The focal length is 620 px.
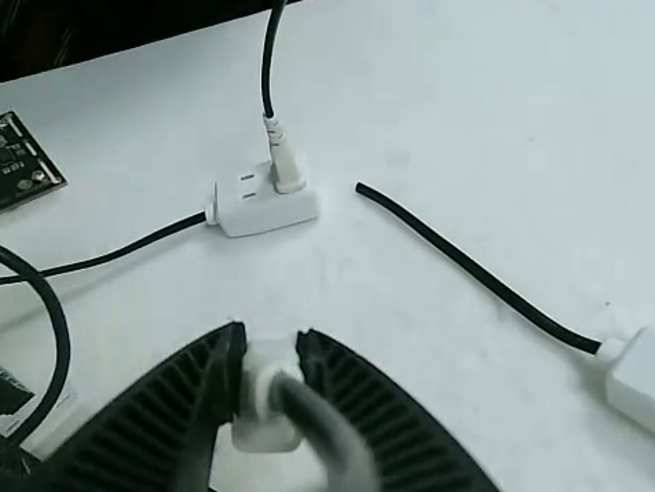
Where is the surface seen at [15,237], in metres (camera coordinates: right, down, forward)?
(-0.173, -0.005, 0.337)

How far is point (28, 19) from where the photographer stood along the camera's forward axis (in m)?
0.768

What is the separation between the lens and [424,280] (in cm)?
26.4

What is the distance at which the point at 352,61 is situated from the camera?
35.6cm

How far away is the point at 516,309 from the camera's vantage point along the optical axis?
0.244 metres

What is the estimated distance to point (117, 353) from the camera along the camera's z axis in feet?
0.909

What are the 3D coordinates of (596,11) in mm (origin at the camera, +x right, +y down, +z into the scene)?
(139, -121, 334)

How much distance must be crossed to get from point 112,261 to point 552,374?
21.1 centimetres

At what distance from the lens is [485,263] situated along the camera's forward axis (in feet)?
0.859

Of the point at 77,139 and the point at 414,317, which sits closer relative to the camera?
the point at 414,317

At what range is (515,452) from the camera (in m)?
0.216

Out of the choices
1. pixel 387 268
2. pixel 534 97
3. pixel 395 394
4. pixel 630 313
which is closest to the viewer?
pixel 395 394

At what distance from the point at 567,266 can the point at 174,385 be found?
0.189 meters

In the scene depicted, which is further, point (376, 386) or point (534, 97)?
point (534, 97)

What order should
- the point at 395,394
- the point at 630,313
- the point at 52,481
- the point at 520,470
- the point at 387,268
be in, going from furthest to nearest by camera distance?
the point at 387,268, the point at 630,313, the point at 520,470, the point at 395,394, the point at 52,481

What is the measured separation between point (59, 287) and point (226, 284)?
0.092 meters

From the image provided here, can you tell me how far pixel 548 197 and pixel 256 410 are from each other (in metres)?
0.194

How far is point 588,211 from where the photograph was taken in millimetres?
265

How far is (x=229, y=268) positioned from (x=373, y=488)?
21.3 cm

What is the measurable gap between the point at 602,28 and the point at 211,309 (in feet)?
0.791

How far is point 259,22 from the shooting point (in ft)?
1.315

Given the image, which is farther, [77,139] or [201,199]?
[77,139]

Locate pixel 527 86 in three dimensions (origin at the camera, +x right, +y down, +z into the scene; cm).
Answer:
(9.9, -7.9, 31.5)
